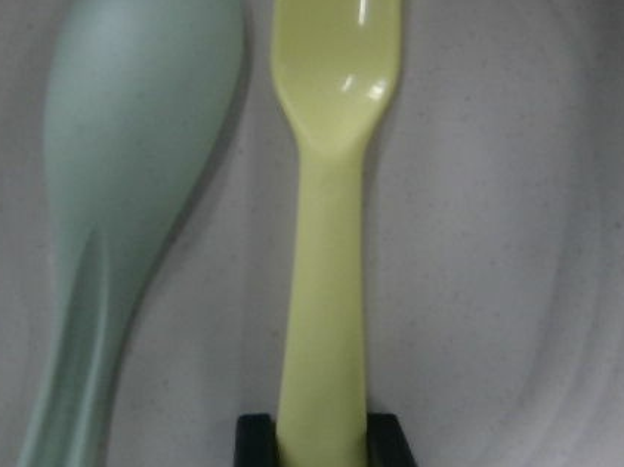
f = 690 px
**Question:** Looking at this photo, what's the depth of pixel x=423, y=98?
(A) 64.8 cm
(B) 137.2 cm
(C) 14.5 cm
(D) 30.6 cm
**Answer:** (C)

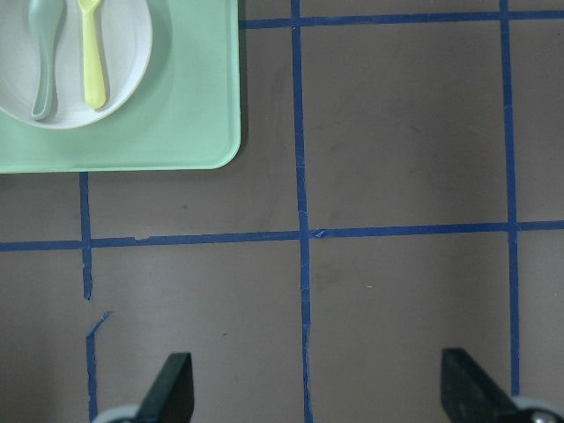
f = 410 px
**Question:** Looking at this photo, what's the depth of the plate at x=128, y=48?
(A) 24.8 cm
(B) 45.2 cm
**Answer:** (B)

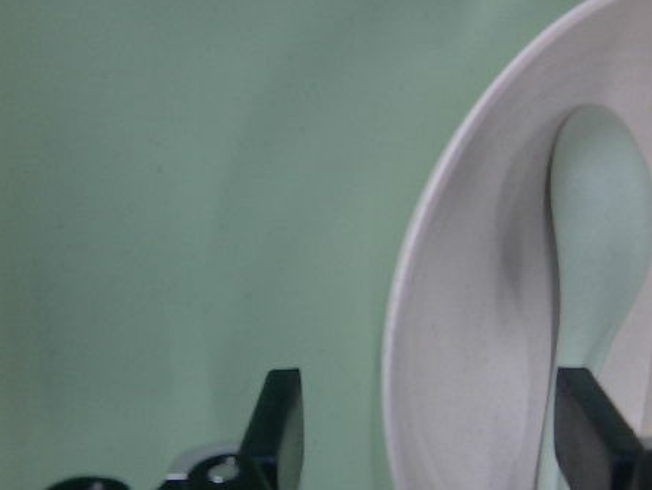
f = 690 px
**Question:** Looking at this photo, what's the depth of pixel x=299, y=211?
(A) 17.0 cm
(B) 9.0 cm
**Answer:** (A)

